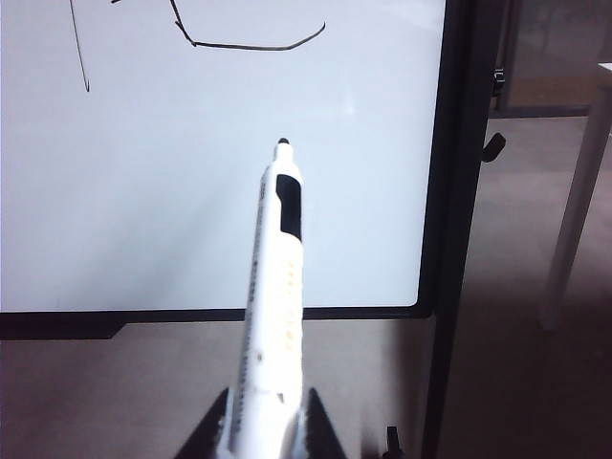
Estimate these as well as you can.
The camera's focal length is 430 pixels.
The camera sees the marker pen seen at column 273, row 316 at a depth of 106mm.
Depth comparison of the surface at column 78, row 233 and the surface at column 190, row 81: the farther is the surface at column 78, row 233.
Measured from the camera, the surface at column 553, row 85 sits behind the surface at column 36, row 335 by 2602mm.
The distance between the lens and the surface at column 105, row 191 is 396mm.
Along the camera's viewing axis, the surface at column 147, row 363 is 1354mm out.
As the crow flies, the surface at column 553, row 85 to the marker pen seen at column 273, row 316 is 3553mm.
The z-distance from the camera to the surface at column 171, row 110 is 355mm.
